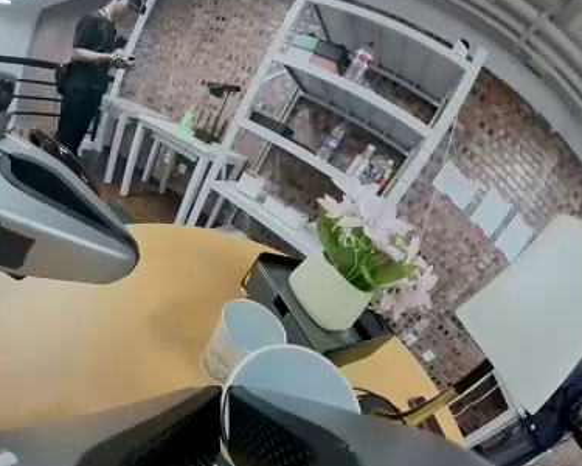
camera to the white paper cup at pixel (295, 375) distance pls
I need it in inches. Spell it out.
five inches

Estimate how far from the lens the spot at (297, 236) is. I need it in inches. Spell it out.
fifty-three inches

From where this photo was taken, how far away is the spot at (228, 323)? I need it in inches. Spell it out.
nine inches

